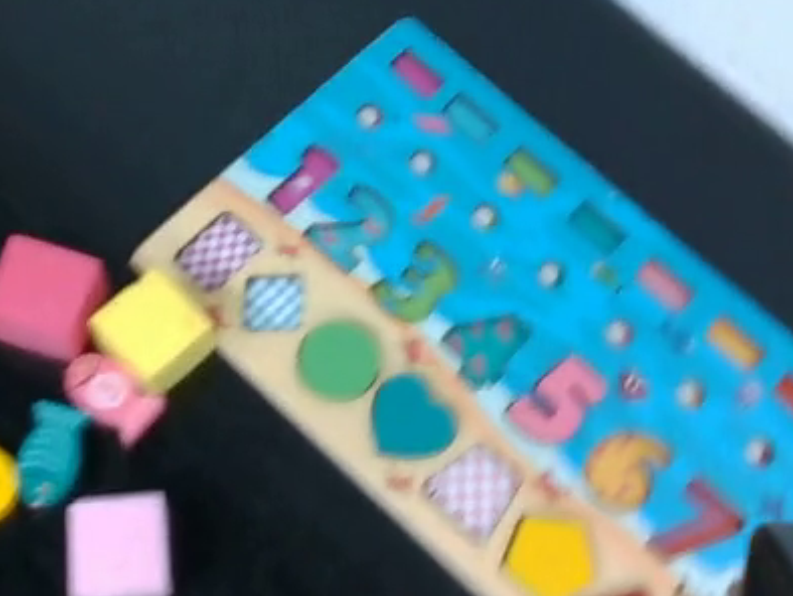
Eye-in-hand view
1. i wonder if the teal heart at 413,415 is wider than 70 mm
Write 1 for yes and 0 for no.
0
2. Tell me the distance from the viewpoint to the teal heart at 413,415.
50.0 cm
